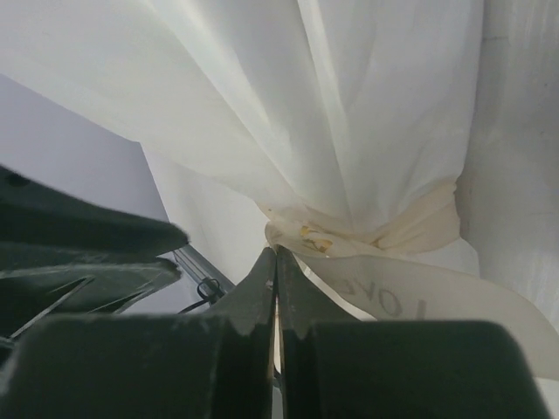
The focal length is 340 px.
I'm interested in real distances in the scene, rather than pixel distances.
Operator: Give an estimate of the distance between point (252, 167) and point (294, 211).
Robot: approximately 0.023m
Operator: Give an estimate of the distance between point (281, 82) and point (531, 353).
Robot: approximately 0.119m
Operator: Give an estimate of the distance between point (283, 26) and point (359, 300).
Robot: approximately 0.086m
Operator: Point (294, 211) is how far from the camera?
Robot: approximately 0.131m
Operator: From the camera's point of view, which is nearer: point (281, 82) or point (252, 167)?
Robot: point (281, 82)
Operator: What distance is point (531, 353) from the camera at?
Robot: approximately 0.112m
